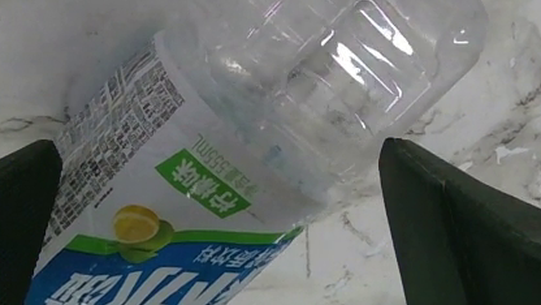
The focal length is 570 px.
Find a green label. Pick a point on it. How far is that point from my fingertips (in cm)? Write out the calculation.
Where the fingertips would meet: at (217, 150), depth ≈ 14.9 cm
Green label: at (181, 170), depth ≈ 14.5 cm
Ahead = object depth − fingertip depth = 14.5 − 14.9 = -0.4 cm
Right of the fingertips ≈ -0.9 cm
Down from the fingertips ≈ 0.5 cm
Straight-line distance = √(ahead² + right² + down²) = √((-0.4)² + (-0.9)² + 0.5²) = 1.1 cm
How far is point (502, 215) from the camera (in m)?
0.09
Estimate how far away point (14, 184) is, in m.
0.12
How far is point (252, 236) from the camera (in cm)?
15.3
